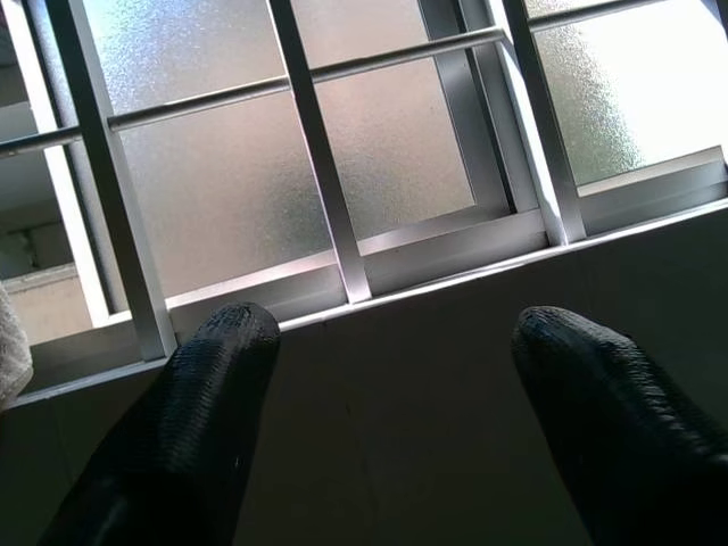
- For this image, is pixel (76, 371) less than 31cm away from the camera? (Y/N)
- N
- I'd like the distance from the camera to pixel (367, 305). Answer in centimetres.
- Close to 36.2cm.
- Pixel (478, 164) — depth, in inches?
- Depth: 19.5in.
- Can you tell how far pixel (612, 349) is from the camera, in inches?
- Roughly 2.9in from the viewpoint.
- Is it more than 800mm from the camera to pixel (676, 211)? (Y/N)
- N
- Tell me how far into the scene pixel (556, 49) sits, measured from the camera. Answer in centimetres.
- Around 50.7cm.
